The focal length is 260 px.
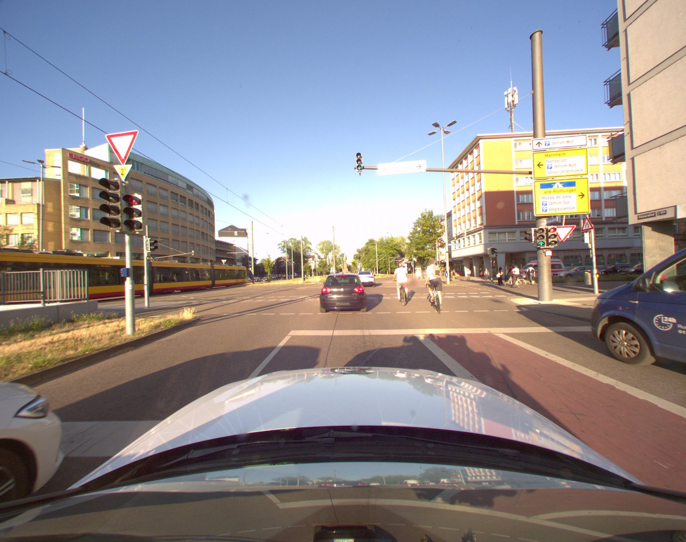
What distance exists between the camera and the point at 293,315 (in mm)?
8897

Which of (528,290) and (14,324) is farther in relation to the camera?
(528,290)

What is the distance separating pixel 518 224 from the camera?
4060cm

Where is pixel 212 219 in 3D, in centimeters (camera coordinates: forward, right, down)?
(7978, -4200, -1527)

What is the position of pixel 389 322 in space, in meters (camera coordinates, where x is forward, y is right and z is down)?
(7.60, 1.24, 1.54)

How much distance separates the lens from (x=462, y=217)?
4920 cm

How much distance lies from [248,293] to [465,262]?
151 ft

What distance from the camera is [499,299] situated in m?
12.4

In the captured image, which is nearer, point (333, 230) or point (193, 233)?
point (333, 230)

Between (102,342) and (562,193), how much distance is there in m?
15.5

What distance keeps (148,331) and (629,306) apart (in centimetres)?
947

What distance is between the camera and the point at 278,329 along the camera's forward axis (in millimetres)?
6868

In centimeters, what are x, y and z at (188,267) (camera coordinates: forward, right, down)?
(2960, -1837, -17)

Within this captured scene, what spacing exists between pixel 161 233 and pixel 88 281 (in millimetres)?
53684

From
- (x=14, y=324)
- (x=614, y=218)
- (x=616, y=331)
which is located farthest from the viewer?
(x=614, y=218)

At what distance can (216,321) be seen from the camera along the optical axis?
7.87m

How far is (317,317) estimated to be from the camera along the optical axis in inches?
335

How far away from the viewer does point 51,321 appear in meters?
7.92

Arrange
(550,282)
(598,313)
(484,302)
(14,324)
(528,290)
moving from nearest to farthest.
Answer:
(598,313)
(14,324)
(484,302)
(528,290)
(550,282)

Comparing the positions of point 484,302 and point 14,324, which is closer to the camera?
point 14,324

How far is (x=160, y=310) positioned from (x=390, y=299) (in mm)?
10466

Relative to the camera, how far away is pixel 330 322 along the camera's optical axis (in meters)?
7.77

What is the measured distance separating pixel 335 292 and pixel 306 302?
4174mm
